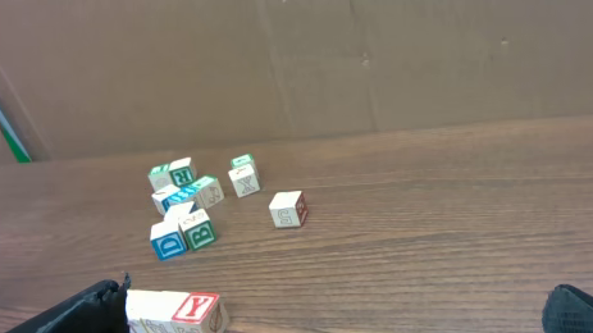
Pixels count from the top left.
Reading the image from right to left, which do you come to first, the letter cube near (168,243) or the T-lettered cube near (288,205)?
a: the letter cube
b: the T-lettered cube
b

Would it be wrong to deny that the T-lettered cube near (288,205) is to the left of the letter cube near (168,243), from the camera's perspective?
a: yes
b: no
b

